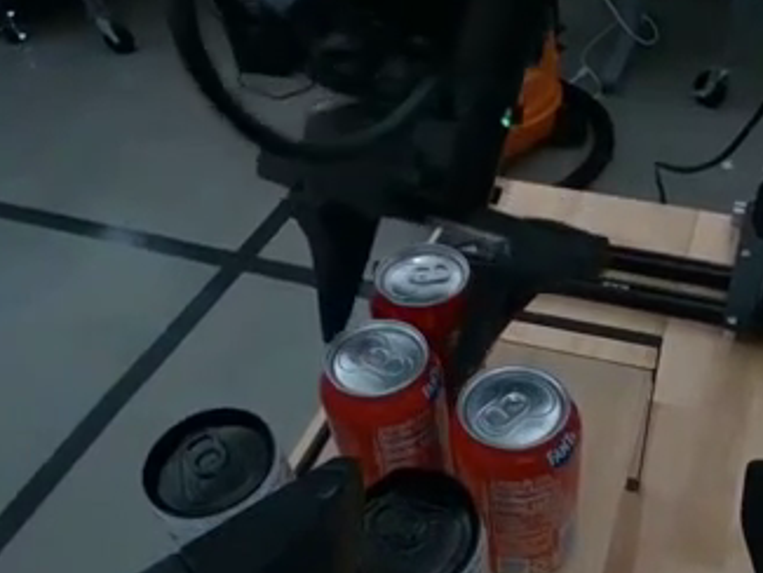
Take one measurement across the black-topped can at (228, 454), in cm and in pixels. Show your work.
Real size: about 5.4 cm
Edges: (151, 502), (271, 429)
Size in pixels = sqrt((271 - 151)^2 + (502 - 429)^2) = 140 px
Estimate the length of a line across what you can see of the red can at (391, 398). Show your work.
Real size: about 5.5 cm
Edges: (328, 412), (440, 388)
Size in pixels = sqrt((440 - 328)^2 + (412 - 388)^2) = 115 px
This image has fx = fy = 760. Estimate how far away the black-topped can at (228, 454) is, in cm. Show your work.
Distance from the camera = focal length * real size / size in pixels = 760 * 5.4 / 140 = 29.3 cm
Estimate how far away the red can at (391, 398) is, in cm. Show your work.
Distance from the camera = focal length * real size / size in pixels = 760 * 5.5 / 115 = 36.3 cm
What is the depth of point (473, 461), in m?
0.36
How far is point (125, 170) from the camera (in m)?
2.59
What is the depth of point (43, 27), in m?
3.45
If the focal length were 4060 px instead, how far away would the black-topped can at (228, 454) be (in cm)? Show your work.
Distance from the camera = focal length * real size / size in pixels = 4060 * 5.4 / 140 = 156.6 cm
